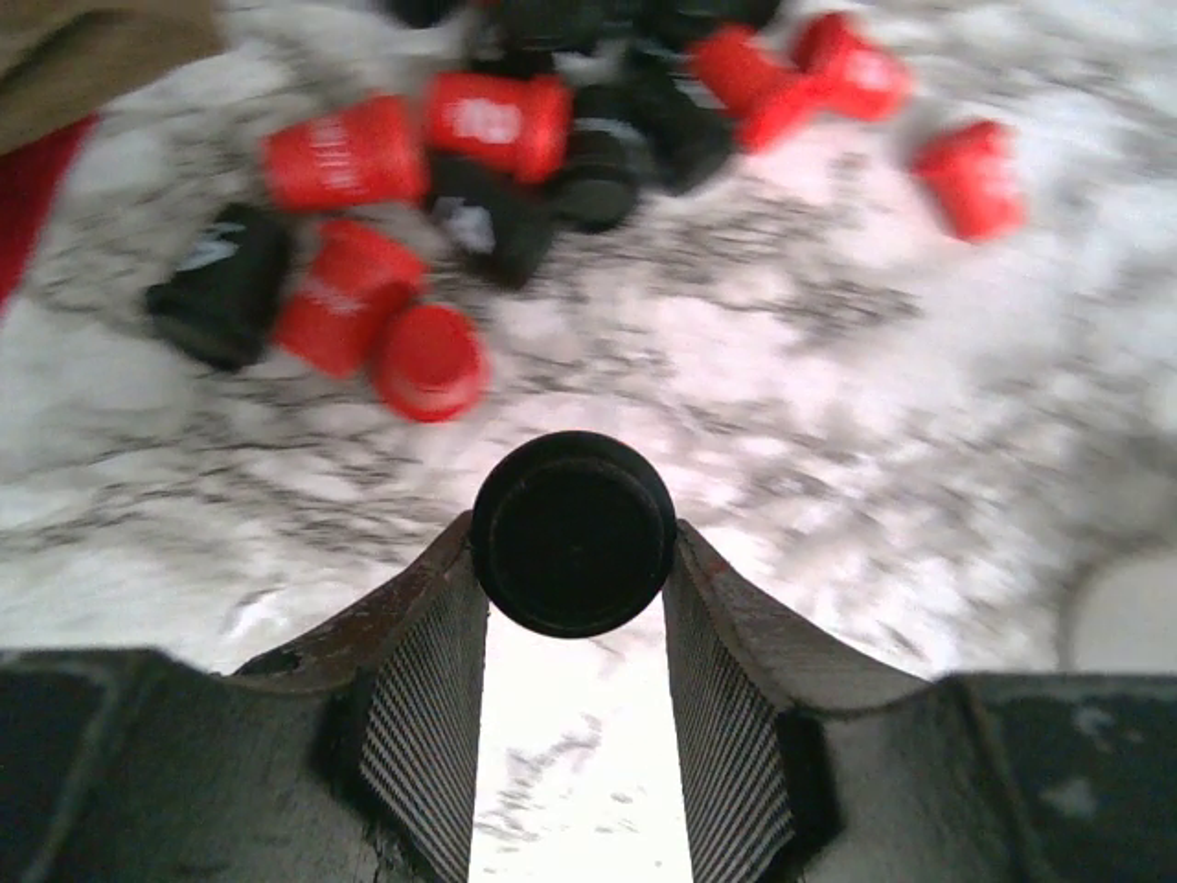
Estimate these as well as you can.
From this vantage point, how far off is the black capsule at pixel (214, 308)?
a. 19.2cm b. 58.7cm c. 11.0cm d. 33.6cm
a
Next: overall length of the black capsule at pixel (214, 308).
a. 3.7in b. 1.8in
b
